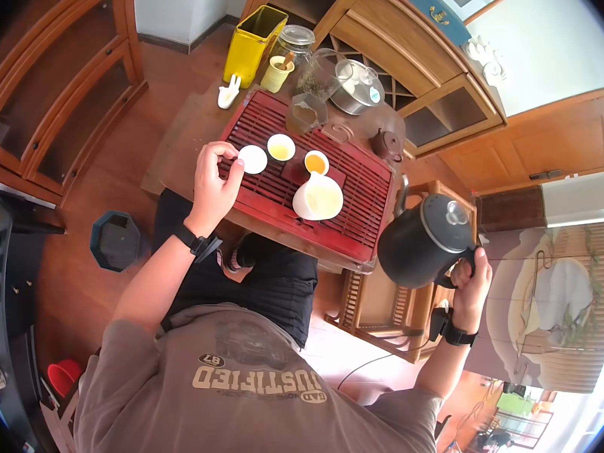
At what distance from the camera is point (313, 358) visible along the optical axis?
1177 mm

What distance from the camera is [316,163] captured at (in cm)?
44.6

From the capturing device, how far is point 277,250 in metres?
0.61

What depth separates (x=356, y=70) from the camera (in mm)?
541

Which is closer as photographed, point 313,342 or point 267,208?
point 267,208

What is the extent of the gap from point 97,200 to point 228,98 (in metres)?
1.02

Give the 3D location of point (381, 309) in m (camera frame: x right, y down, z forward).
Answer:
(0.464, 0.482, 1.237)

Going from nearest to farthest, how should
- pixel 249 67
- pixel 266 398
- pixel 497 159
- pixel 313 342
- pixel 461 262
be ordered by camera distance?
pixel 266 398, pixel 461 262, pixel 249 67, pixel 313 342, pixel 497 159

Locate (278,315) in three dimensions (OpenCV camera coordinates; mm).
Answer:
(-58, 219, 541)

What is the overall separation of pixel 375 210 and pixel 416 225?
202 millimetres

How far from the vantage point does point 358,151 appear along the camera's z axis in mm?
547

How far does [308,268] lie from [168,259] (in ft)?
1.29

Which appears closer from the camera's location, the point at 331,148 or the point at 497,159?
the point at 331,148

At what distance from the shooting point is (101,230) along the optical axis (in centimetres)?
65.3

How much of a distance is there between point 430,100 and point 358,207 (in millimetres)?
966

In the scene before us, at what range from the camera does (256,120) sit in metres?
0.45

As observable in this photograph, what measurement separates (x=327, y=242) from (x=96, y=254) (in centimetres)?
92.0

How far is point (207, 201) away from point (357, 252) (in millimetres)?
347

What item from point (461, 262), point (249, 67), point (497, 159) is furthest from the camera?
point (497, 159)

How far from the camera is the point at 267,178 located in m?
0.45

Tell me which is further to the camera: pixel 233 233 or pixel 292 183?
pixel 233 233

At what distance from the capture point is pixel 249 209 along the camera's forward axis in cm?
43.6

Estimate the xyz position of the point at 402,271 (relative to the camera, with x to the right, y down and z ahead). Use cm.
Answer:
(18.1, 8.1, 39.0)
